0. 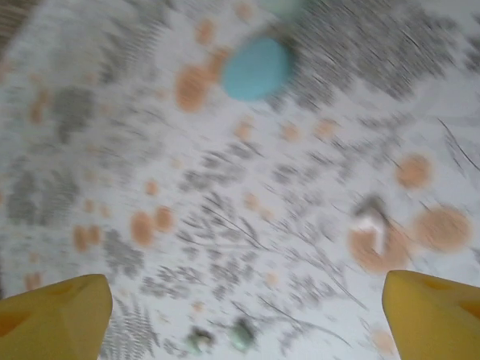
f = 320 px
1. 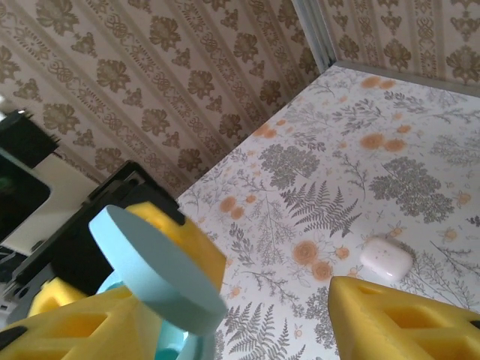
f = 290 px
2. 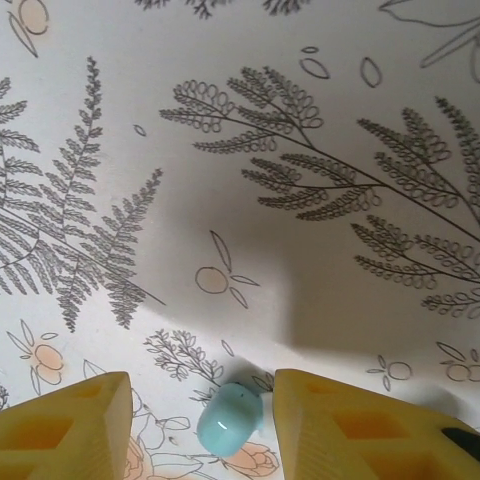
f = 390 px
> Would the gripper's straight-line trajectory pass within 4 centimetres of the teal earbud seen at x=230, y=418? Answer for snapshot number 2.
yes
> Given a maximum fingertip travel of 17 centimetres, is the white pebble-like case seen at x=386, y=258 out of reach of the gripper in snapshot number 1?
yes
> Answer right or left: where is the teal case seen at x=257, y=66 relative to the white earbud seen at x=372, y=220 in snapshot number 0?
left
